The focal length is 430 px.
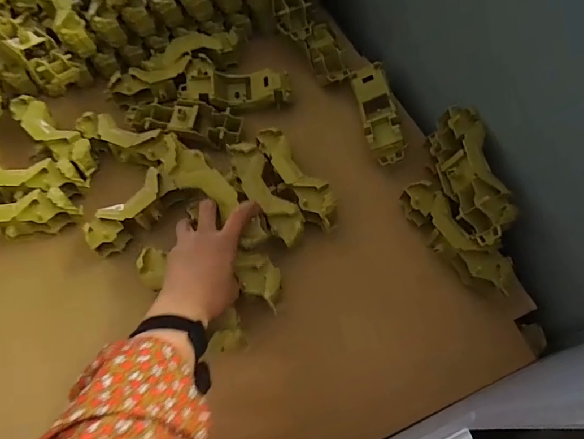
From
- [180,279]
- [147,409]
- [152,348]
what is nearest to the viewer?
[147,409]

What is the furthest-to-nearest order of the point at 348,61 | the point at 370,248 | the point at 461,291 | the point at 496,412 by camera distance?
1. the point at 348,61
2. the point at 370,248
3. the point at 461,291
4. the point at 496,412

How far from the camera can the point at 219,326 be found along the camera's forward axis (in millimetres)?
494

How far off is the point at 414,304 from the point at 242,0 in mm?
550

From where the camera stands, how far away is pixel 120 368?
32.9 centimetres

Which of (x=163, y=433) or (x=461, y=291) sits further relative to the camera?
(x=461, y=291)

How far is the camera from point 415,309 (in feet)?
1.977

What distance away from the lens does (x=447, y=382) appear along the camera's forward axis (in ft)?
1.842

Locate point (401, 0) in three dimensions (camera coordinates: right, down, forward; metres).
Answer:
(0.186, -0.371, 0.729)

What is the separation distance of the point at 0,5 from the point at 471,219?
84.9cm

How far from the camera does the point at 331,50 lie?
2.246 ft

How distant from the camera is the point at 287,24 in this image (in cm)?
68.4

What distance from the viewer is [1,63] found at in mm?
707

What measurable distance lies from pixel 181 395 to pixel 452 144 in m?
0.421

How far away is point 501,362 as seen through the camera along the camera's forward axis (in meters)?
0.537

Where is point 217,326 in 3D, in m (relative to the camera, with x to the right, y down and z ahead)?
(-0.086, 0.122, 0.494)

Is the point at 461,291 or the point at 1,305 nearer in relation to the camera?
the point at 461,291

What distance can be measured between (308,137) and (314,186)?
0.176m

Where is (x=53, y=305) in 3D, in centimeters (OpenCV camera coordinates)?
(-43.0, 15.6, 77.8)

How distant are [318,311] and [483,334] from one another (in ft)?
0.757

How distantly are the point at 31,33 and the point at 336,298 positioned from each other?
24.62 inches

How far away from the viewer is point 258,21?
73.5 centimetres
